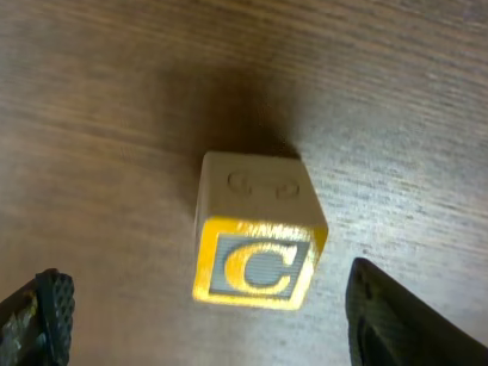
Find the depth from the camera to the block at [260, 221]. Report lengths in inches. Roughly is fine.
Estimated at 4 in.

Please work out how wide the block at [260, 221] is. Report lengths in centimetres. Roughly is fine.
About 3 cm, judging by the image.

